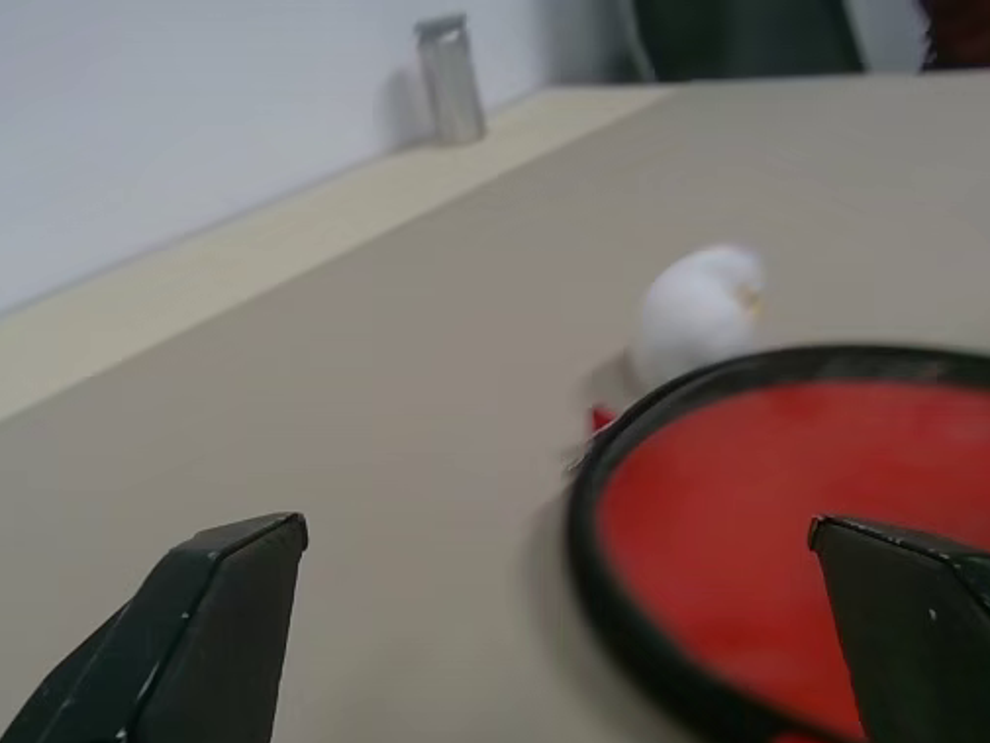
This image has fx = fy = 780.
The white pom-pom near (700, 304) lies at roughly 11.6in from the camera.
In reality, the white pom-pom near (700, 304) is 2.0in wide.
